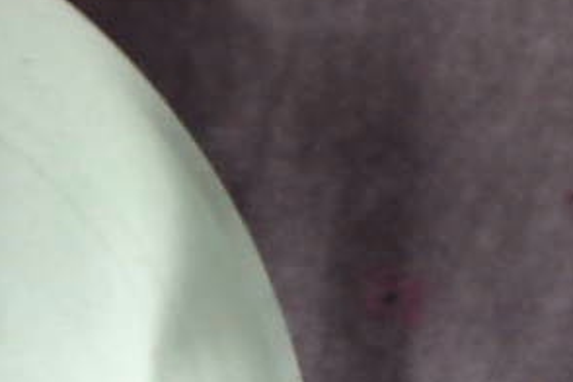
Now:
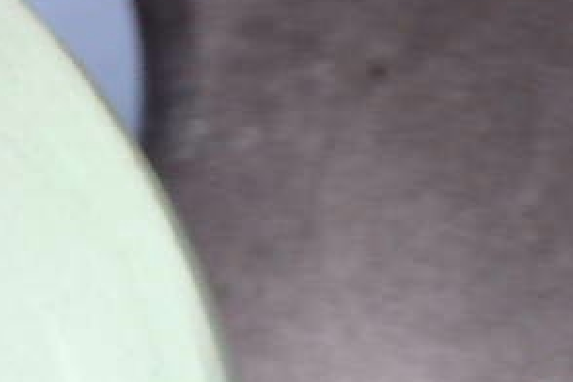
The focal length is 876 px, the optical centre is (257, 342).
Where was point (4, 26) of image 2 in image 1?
moved
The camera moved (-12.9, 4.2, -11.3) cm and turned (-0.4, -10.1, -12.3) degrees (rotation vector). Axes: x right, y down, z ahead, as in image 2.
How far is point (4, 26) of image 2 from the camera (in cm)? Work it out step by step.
In image 1: it moved, so can't triangulate
Depth ≈ 13.9 cm
